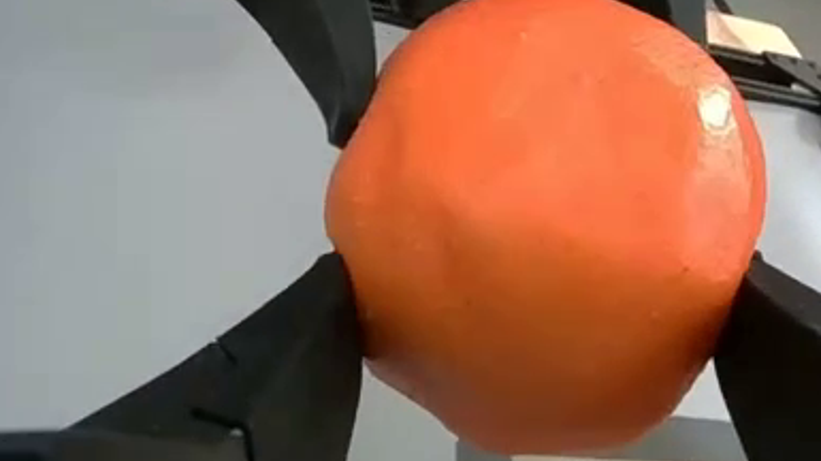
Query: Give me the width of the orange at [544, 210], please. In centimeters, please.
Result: approx. 5.4 cm
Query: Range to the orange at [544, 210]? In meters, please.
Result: approx. 0.082 m
